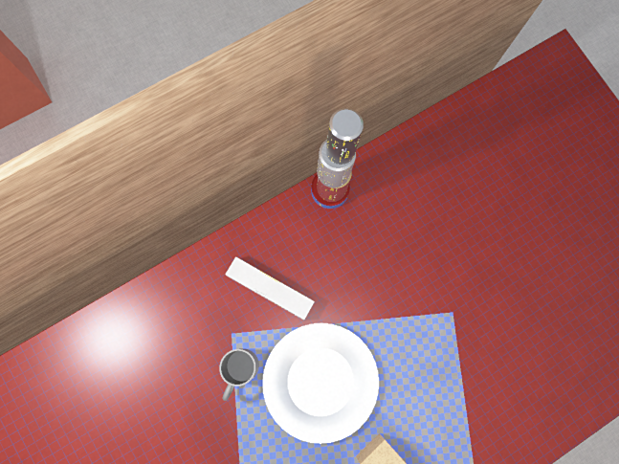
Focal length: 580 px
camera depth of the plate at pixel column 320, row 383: 1.22 meters
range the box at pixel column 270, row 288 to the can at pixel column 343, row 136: 0.44 meters
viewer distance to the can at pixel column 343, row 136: 0.89 meters
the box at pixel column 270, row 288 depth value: 1.22 meters
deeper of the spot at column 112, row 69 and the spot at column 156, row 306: the spot at column 112, row 69
